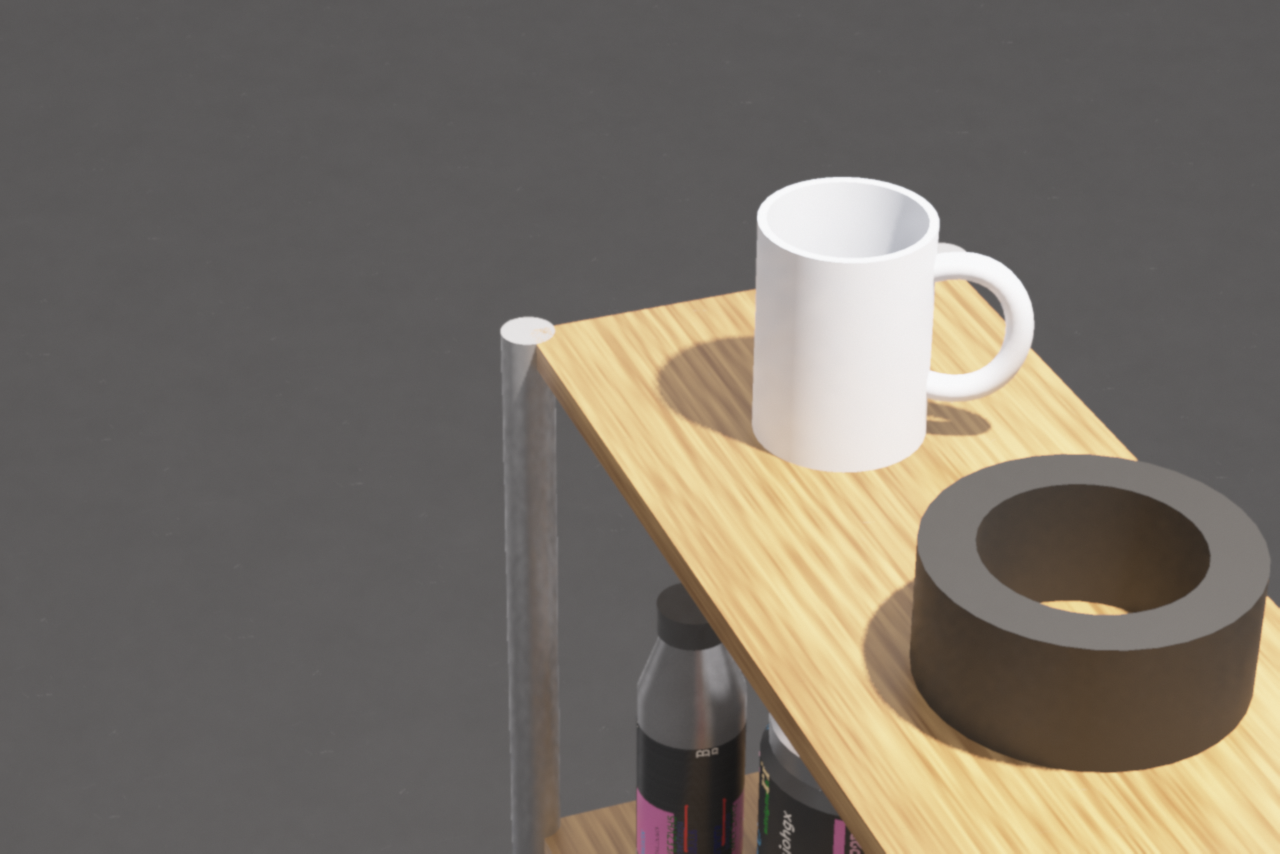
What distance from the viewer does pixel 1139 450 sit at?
8.411 feet

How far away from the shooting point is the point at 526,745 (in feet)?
4.292

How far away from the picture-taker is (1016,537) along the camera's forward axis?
103.5 centimetres

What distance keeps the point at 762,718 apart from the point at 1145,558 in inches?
48.26

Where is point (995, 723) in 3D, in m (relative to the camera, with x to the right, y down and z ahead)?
(0.113, 0.095, 0.979)

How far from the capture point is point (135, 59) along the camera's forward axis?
3207 millimetres

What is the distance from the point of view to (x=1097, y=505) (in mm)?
1034

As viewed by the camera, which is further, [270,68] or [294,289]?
[270,68]

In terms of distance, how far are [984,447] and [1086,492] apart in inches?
4.38

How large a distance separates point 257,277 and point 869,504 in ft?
5.788

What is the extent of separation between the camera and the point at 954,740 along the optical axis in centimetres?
98.9

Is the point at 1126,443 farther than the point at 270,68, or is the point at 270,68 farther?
the point at 270,68

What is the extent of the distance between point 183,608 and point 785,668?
4.595 feet

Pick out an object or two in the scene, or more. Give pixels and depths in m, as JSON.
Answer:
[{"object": "bottle", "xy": [689, 737], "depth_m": 1.249}]

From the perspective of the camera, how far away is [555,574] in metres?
1.269

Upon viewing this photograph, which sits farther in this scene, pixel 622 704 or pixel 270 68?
pixel 270 68

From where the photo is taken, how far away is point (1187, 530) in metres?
1.015

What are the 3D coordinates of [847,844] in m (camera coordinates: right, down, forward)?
(0.082, 0.165, 1.210)
